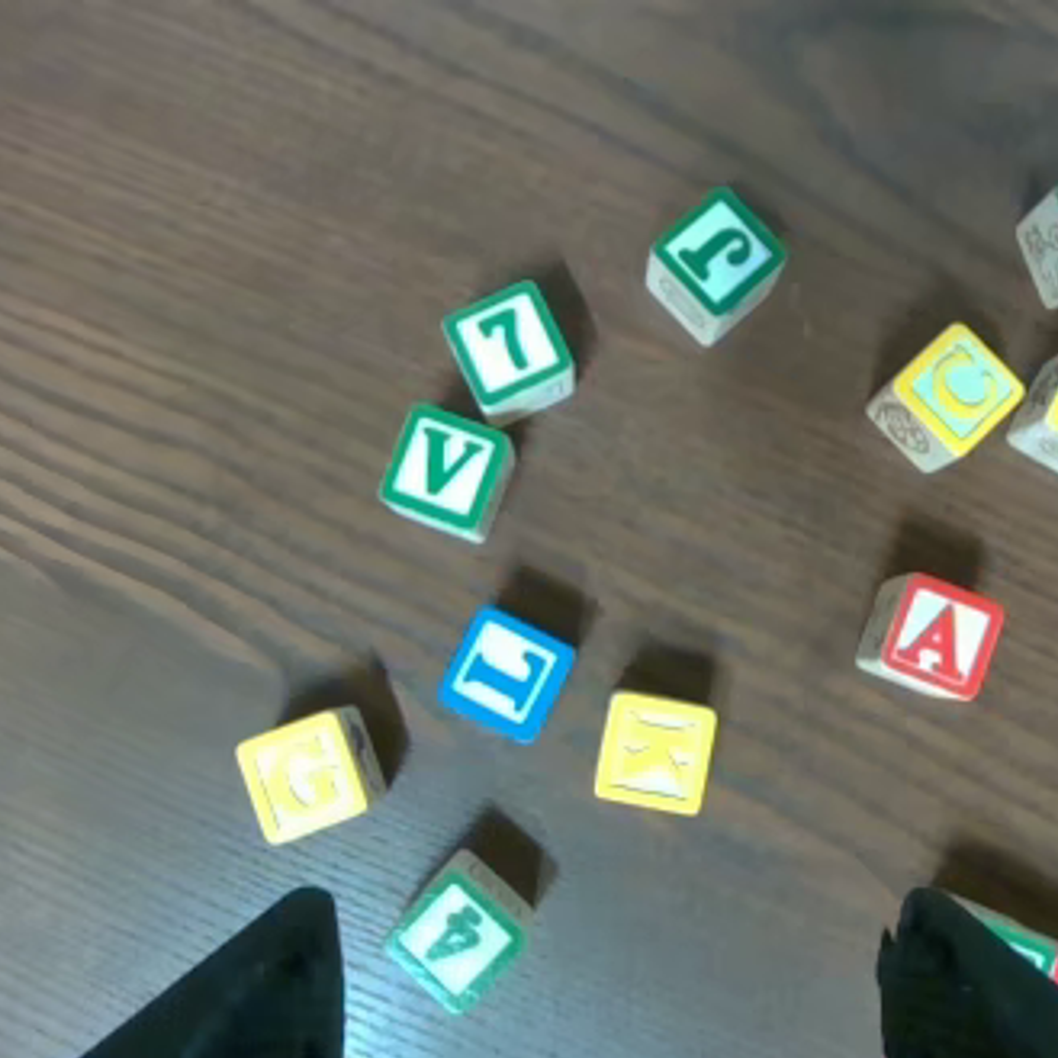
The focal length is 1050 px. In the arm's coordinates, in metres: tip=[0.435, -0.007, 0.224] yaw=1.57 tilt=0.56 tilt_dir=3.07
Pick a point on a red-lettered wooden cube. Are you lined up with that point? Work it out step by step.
Red-lettered wooden cube: pixel (930, 631)
Going straight down, the gripper lands at: (571, 762)
Offset right in the picture ≈ 0.103 m
Offset up in the picture ≈ 0.040 m
Picture right, in the arm's axes = (cos(yaw), sin(yaw)) = (cos(1.57), sin(1.57)) = (0.001, 1.000)
Picture up, in the arm's axes = (-sin(yaw), cos(yaw)) = (-1.000, 0.001)
Move = offset right · picture right + offset up · picture up = 0.103 · (0.001, 1.000) + 0.040 · (-1.000, 0.001) = (-0.040, 0.103) m
Goal = tip + move = (0.435, -0.007) + (-0.040, 0.103) = (0.395, 0.096) m
Distance to move = √((-0.040)² + 0.103²) = 0.110 m
Lined up (within 0.02 m)? 0.110 ≥ 0.02, so no
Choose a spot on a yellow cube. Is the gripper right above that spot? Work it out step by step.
Yellow cube: pixel (657, 728)
Going straight down, the gripper lands at: (571, 762)
Offset right in the picture ≈ 0.024 m
Offset up in the picture ≈ 0.012 m
Picture right, in the arm's axes = (cos(yaw), sin(yaw)) = (cos(1.57), sin(1.57)) = (0.001, 1.000)
Picture up, in the arm's axes = (-sin(yaw), cos(yaw)) = (-1.000, 0.001)
Move = offset right · picture right + offset up · picture up = 0.024 · (0.001, 1.000) + 0.012 · (-1.000, 0.001) = (-0.012, 0.024) m
Goal = tip + move = (0.435, -0.007) + (-0.012, 0.024) = (0.423, 0.017) m
Distance to move = √((-0.012)² + 0.024²) = 0.027 m
Lined up (within 0.02 m)? 0.027 ≥ 0.02, so no
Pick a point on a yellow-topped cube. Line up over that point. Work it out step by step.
Yellow-topped cube: pixel (943, 403)
Going straight down, the gripper lands at: (571, 762)
Offset right in the picture ≈ 0.107 m
Offset up in the picture ≈ 0.106 m
Picture right, in the arm's axes = (cos(yaw), sin(yaw)) = (cos(1.57), sin(1.57)) = (0.001, 1.000)
Picture up, in the arm's axes = (-sin(yaw), cos(yaw)) = (-1.000, 0.001)
Move = offset right · picture right + offset up · picture up = 0.107 · (0.001, 1.000) + 0.106 · (-1.000, 0.001) = (-0.106, 0.107) m
Goal = tip + move = (0.435, -0.007) + (-0.106, 0.107) = (0.329, 0.100) m
Distance to move = √((-0.106)² + 0.107²) = 0.151 m
Lined up already (within 0.02 m)? 0.151 ≥ 0.02, so no
